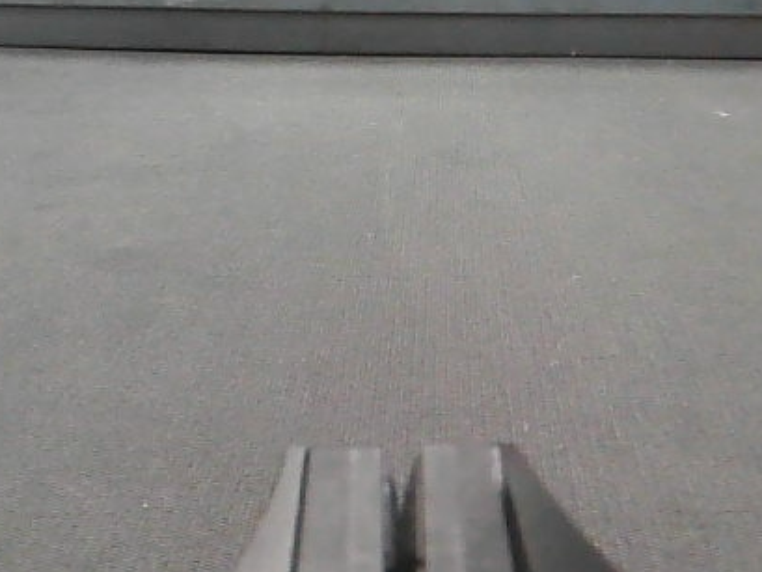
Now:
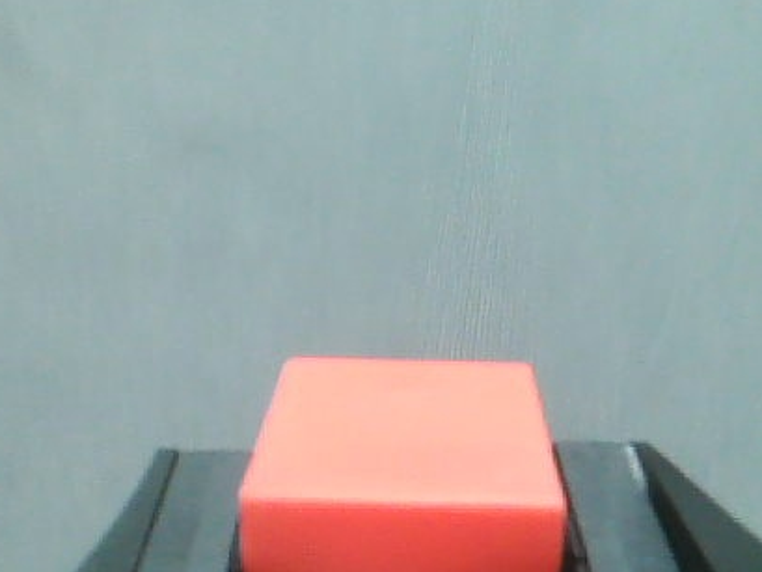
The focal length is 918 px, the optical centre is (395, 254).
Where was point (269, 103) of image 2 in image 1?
[194, 231]
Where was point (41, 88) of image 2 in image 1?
out of view
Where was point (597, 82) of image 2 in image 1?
[485, 204]
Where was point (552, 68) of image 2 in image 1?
[446, 198]
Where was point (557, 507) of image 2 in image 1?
moved
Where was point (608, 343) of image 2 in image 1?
[509, 357]
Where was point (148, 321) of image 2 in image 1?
[78, 371]
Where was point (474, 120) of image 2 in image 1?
[379, 231]
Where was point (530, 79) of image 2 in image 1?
[427, 205]
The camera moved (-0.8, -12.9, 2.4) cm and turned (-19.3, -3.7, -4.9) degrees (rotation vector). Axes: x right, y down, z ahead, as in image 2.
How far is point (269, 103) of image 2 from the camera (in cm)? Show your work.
Match in image 1: (194, 231)
Lens distortion: small
With the camera's turn undone = (194, 231) rotated by (19.3, 3.7, 4.9) degrees = (260, -107)
Parallax in y = -107 − 103 = -210 px
Pixels from centre = -107 − 254 = -361 px
Depth = (focal length × move down − pixels from centre × move ahead) / parallax = (918 × (-12.9) − (-361) × 2.4) / (-210) = (-11842.2 − (-866.4)) / (-210) = -10975.8 / (-210) = 52.3 cm
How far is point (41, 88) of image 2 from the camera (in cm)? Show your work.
Match in image 1: out of view, so can't triangulate
Depth ≈ 52.3 cm
